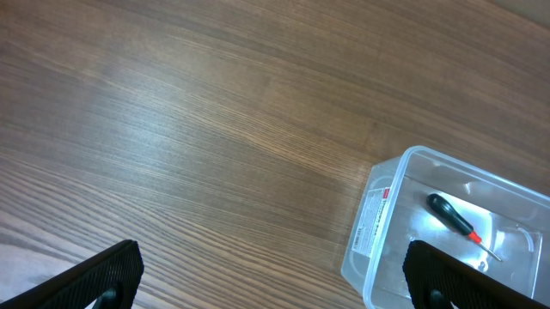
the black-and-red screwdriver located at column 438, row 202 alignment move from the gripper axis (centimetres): 22.6 to the right, then 15.6 down
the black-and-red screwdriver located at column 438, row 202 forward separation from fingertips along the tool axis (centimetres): 24.6
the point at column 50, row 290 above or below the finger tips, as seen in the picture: below
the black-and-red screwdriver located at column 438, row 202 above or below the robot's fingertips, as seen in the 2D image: above
